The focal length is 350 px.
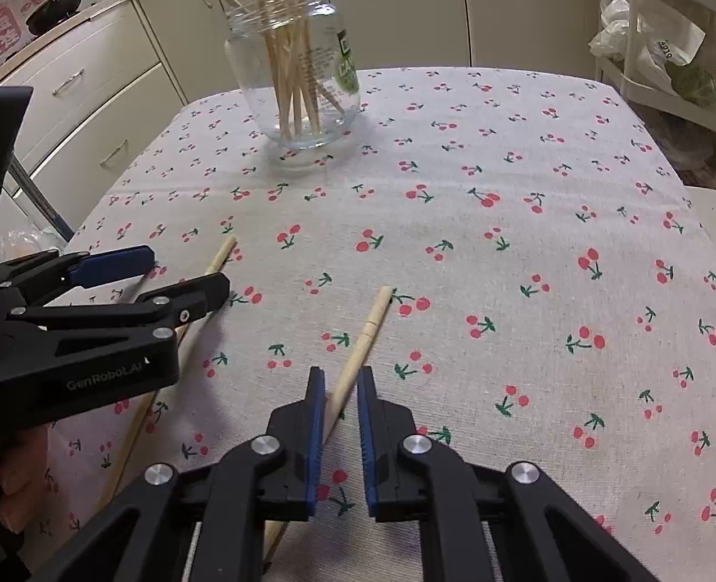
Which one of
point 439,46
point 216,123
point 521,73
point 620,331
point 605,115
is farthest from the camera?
point 439,46

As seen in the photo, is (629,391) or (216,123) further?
(216,123)

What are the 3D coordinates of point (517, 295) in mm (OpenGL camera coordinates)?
(70, -2, -141)

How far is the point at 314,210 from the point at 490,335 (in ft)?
0.398

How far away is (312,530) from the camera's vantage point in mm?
101

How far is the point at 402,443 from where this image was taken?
0.251 feet

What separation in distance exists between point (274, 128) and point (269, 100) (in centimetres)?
2.5

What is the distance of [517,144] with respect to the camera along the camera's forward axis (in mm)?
202

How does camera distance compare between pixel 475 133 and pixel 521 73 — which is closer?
pixel 475 133

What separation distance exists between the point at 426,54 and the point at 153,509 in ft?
3.454

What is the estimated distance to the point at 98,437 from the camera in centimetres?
13.3

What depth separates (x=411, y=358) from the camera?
0.134m

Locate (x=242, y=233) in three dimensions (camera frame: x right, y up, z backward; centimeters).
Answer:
(-7.0, 3.5, -20.0)

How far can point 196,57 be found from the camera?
976mm

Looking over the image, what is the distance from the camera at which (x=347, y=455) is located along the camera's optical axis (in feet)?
0.382

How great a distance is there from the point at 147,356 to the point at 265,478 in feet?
0.192

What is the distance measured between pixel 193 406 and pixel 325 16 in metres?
0.237

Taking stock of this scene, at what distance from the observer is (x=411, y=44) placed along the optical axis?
77.7 cm

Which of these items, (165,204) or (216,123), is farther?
(216,123)

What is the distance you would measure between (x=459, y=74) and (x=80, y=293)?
38.0 centimetres

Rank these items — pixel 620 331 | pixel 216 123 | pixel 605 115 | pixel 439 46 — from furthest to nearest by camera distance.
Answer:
pixel 439 46 → pixel 216 123 → pixel 605 115 → pixel 620 331

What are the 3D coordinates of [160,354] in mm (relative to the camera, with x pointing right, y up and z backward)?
(-65, -21, -99)

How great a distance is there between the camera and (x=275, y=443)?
3.02 inches
